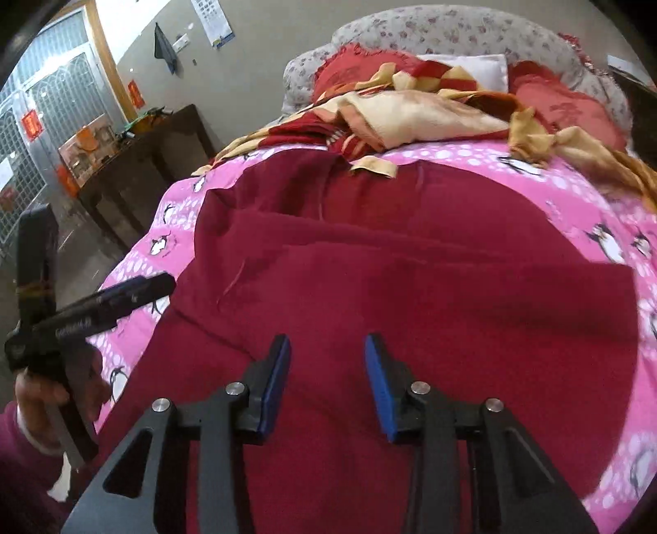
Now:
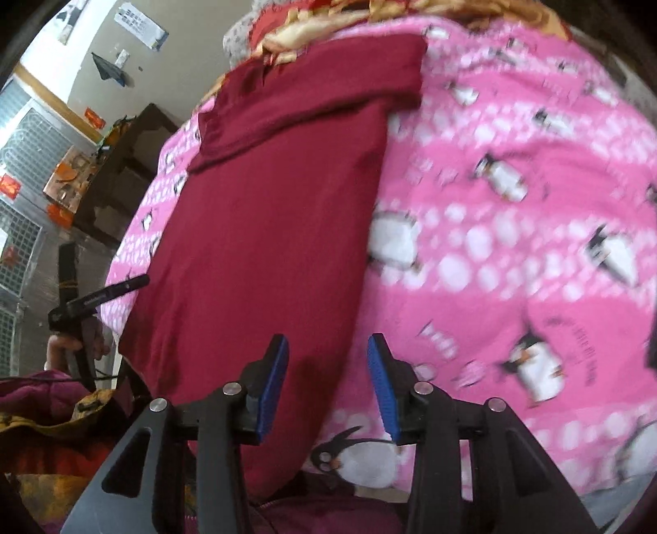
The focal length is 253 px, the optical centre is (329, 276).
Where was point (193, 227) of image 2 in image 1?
hidden
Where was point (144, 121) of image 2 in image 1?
[179, 121]
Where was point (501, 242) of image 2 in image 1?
out of view
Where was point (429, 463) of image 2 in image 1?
on the gripper
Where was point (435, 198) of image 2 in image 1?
out of view
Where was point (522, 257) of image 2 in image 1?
out of view
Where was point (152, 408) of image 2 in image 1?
on the gripper
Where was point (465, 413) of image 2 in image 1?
on the gripper
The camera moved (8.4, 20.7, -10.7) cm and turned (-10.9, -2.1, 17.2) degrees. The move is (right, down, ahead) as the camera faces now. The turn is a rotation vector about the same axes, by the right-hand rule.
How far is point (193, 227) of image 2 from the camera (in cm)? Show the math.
In image 1: hidden, so can't triangulate
Depth by eye ≈ 29.0 cm
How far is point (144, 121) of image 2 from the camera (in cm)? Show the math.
In image 1: (179, 121)
Lens distortion: too large to triangulate
Depth by eye ≈ 120.8 cm
